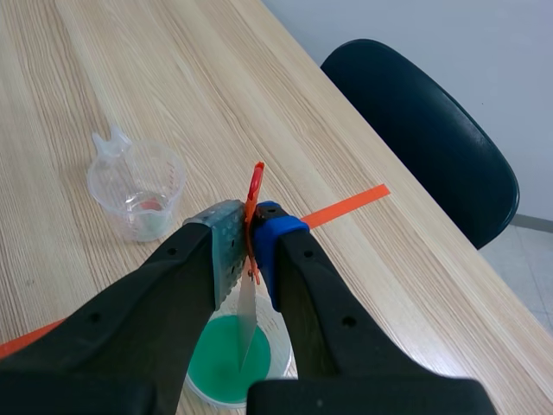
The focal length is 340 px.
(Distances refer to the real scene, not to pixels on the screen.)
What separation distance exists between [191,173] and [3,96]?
284 millimetres

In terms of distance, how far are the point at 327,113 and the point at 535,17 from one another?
0.64 meters

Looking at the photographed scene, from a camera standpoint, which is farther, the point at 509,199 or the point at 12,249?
the point at 509,199

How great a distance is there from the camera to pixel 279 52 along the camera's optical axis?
654 millimetres

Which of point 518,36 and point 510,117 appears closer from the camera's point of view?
point 518,36

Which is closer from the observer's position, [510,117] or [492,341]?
[492,341]

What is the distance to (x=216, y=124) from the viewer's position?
52.0 cm

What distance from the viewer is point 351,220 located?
477 mm

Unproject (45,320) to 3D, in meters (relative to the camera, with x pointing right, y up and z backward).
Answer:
(-0.236, -0.114, -0.332)

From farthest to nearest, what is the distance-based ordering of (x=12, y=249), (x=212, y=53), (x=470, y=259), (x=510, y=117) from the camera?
(x=510, y=117)
(x=212, y=53)
(x=470, y=259)
(x=12, y=249)

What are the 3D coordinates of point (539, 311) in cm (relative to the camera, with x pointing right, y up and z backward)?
(104.3, -42.9, -134.9)

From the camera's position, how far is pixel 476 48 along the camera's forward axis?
2.862 feet

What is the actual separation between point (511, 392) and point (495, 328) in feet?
0.24

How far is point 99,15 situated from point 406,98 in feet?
1.85

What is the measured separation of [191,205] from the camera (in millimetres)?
437

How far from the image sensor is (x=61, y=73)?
508mm

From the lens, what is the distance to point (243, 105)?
0.56 meters

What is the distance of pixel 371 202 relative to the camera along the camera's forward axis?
50.2 centimetres

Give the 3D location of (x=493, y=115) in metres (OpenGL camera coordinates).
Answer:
(0.656, 0.280, -1.035)

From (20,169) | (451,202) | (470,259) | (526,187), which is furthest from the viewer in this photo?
(526,187)

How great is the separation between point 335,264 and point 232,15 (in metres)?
0.55

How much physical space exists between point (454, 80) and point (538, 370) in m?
0.79

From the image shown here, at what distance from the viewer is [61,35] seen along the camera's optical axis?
0.55 m
